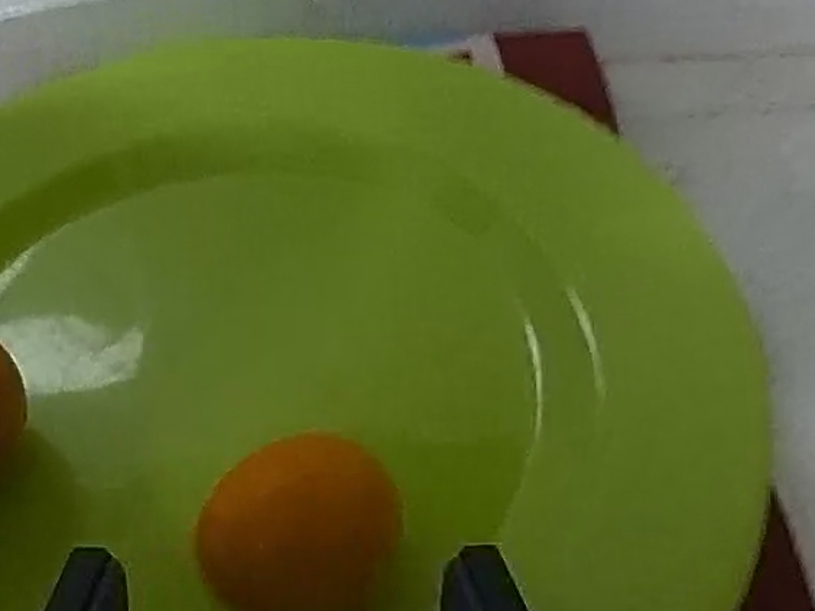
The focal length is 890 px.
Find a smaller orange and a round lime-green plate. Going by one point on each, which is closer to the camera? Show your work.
Smaller orange: pixel (301, 546), depth ≈ 13.0 cm
Round lime-green plate: pixel (416, 233), depth ≈ 20.5 cm
Compare the depths: 13.0 < 20.5
Closer: smaller orange
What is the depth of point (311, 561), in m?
0.129
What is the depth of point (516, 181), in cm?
20.1
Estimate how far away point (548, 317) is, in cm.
18.0
